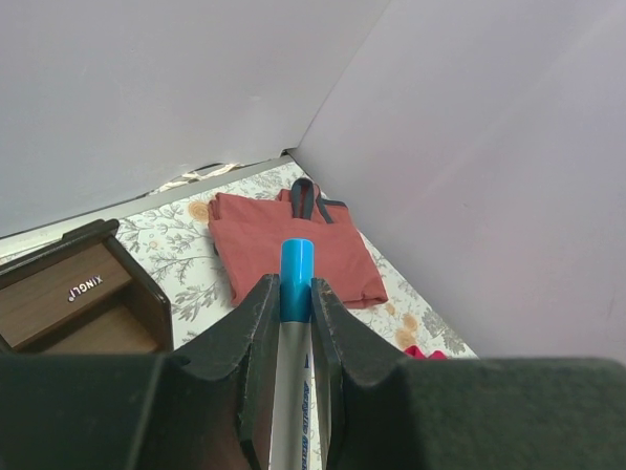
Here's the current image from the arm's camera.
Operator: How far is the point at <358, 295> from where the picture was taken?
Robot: 59.1 cm
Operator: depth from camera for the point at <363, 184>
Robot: 75.6 cm
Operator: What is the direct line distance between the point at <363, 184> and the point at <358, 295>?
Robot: 24.4 cm
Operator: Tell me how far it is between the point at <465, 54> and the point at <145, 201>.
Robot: 49.9 cm
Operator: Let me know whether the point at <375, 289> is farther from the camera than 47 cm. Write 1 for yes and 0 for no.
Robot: 1
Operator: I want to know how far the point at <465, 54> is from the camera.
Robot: 59.9 cm
